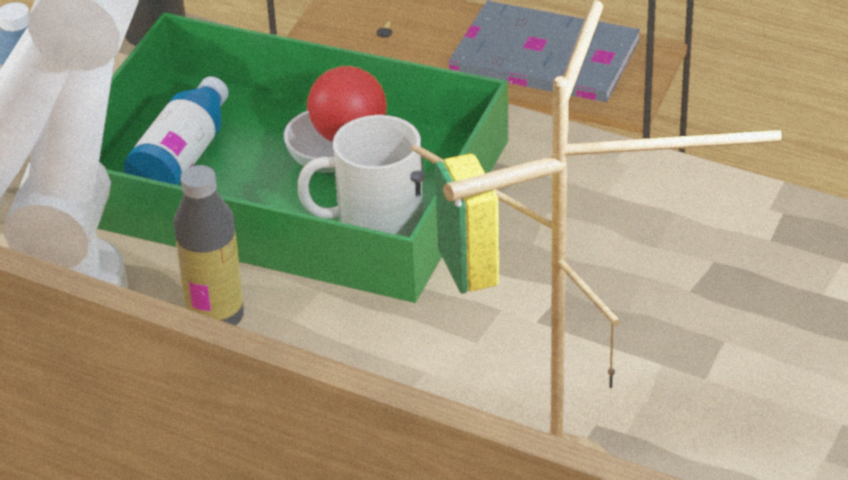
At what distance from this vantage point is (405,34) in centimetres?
337.4

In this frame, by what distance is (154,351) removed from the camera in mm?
1398

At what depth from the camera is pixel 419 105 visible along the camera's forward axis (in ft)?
7.237

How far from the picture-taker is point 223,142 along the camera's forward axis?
2.207m

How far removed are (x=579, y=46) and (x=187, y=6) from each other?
8.206ft

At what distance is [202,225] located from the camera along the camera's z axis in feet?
6.286

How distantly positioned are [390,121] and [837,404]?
19.50 inches

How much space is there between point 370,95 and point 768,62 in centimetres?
184.8

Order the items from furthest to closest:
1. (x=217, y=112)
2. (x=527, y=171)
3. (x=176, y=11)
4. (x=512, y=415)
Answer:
(x=176, y=11) > (x=217, y=112) > (x=512, y=415) > (x=527, y=171)

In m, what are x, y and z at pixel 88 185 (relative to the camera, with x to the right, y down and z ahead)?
(-0.298, -0.048, 1.930)

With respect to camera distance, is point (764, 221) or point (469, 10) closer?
point (764, 221)

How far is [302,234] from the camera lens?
201.3 centimetres

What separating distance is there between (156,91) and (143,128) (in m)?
0.062

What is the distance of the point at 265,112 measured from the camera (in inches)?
88.32

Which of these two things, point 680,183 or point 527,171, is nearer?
point 527,171

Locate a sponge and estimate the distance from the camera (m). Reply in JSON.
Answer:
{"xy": [467, 228], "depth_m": 1.582}

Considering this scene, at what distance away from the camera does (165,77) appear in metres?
2.288

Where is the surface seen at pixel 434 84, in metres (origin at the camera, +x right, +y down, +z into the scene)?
(0.011, -0.156, 2.181)
